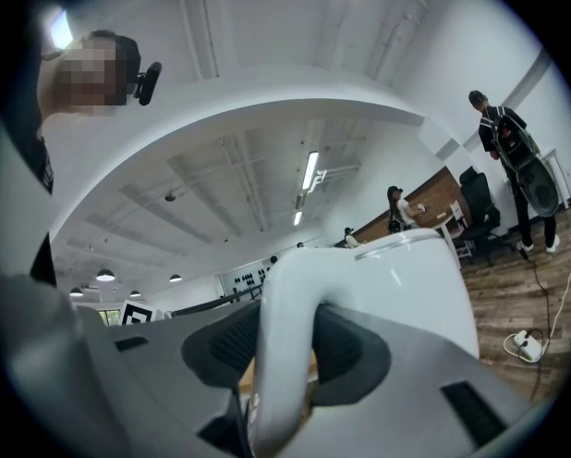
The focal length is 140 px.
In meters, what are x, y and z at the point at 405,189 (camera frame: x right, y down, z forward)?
(2.692, -0.917, 2.497)

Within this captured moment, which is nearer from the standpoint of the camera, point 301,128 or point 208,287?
point 301,128

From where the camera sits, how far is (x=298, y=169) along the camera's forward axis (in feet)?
12.920

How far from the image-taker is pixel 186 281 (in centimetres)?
596.0

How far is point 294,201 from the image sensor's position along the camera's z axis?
564.1 centimetres

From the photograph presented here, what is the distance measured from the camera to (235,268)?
6.421m

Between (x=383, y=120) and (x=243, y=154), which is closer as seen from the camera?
(x=383, y=120)

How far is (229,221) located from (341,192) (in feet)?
14.895

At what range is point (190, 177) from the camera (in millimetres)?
2889

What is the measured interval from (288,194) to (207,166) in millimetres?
2926

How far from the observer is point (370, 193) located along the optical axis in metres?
3.548

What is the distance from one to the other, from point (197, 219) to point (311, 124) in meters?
4.797

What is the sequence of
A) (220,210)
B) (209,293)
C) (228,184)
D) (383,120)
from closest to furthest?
(383,120) → (228,184) → (220,210) → (209,293)

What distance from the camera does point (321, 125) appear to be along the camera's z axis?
2517mm

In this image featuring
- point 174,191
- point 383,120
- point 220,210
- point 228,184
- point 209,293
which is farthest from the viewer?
point 209,293

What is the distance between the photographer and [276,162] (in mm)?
3394

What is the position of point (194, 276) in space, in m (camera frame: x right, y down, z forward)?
(-4.594, 2.346, 6.107)

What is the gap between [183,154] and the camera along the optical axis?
7.574ft

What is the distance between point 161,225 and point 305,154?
5.107m

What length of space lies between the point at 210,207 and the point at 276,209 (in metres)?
2.661

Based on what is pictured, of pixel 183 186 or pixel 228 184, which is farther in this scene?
pixel 228 184

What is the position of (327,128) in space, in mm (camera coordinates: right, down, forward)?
(915, -2236, 2629)

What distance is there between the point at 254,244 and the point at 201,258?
284.4 cm
